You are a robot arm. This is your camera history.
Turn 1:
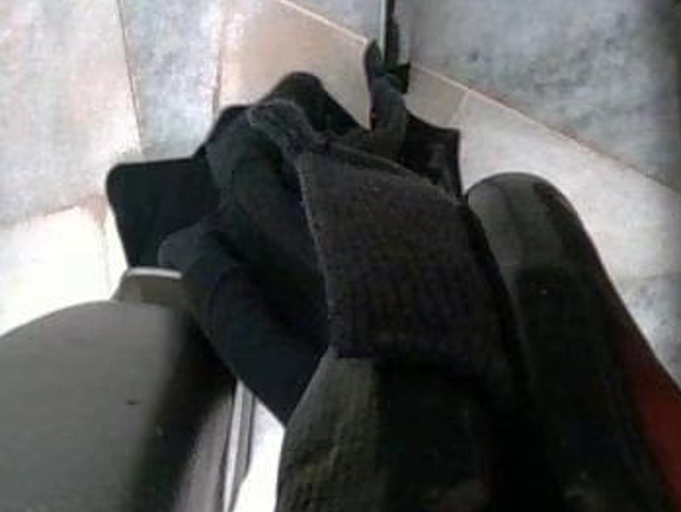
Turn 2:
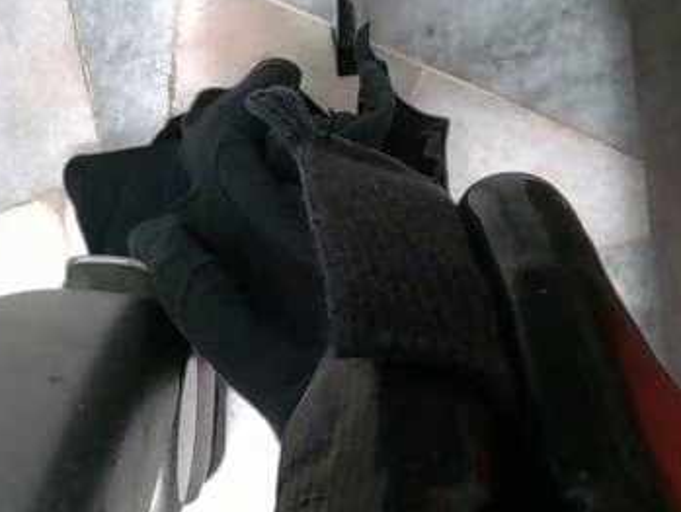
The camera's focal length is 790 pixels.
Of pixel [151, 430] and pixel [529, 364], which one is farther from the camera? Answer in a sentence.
Out of pixel [529, 364] and pixel [151, 430], the one further from the camera is pixel [151, 430].

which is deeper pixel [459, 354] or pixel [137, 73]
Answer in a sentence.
Between pixel [459, 354] and pixel [137, 73], the object deeper in the scene is pixel [137, 73].

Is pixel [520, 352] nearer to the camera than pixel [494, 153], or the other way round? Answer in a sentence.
From the camera's viewpoint, the closer of pixel [494, 153] and pixel [520, 352] is pixel [520, 352].

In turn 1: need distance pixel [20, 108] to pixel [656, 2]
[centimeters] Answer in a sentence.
In the real scene, pixel [20, 108] and pixel [656, 2] are separated by 51 cm, point to point.

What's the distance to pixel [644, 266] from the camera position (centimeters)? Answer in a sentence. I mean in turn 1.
The distance from the camera to pixel [644, 266] comes out to 66 cm.

